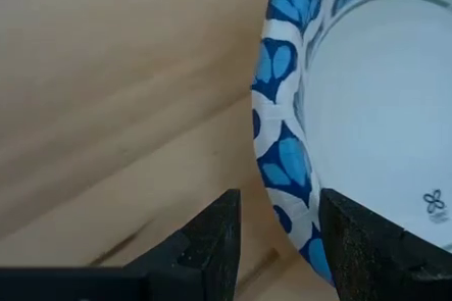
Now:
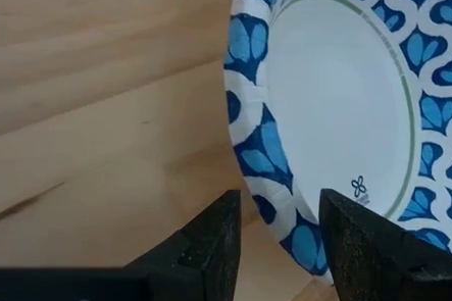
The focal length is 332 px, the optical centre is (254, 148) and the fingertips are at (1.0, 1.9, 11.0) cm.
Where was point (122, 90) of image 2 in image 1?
[191, 126]
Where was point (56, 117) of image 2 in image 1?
[141, 159]
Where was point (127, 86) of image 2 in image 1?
[194, 122]
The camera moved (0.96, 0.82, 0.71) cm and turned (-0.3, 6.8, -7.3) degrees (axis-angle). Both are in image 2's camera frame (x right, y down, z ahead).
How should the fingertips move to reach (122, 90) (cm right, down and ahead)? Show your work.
In image 1: (191, 126)
Lens distortion: small
Without the rotation = (191, 126) rotated by (0.3, -6.8, 7.3) degrees = (153, 113)
Disparity in x = 153 - 122 = 31 px
Pixels from centre = 153 - 254 = -101 px
Depth = (focal length · move right - pixels from centre · move ahead) / disparity = (332 · 0.96 - (-101) · 0.71) / 31 = (318.72 - (-71.71)) / 31 = 390.43 / 31 = 12.6 cm
Right of the camera = (x - centre x) · depth / focal length = (122 - 254) · 12.6 / 332 = -5.0 cm
Down from the camera = (y - centre y) · depth / focal length = (90 - 148) · 12.6 / 332 = -2.2 cm
From the fingertips = (right, down, depth) - fingertips = (-5.0, -2.2, 12.6) - (1.0, 1.9, 11.0) = (-6.0, -4.1, 1.6) cm
Between the fingers? no
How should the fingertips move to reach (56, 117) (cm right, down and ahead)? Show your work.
In image 1: (141, 159)
Lens distortion: small
Without the rotation = (141, 159) rotated by (0.3, -6.8, 7.3) degrees = (95, 140)
Disparity in x = 95 - 56 = 39 px
Pixels from centre = 95 - 254 = -159 px
Depth = (focal length · move right - pixels from centre · move ahead) / disparity = (332 · 0.96 - (-159) · 0.71) / 39 = (318.72 - (-112.89)) / 39 = 431.61 / 39 = 11.1 cm
Right of the camera = (x - centre x) · depth / focal length = (56 - 254) · 11.1 / 332 = -6.6 cm
Down from the camera = (y - centre y) · depth / focal length = (117 - 148) · 11.1 / 332 = -1.0 cm
From the fingertips = (right, down, depth) - fingertips = (-6.6, -1.0, 11.1) - (1.0, 1.9, 11.0) = (-7.6, -2.9, 0.1) cm
Between the fingers? no
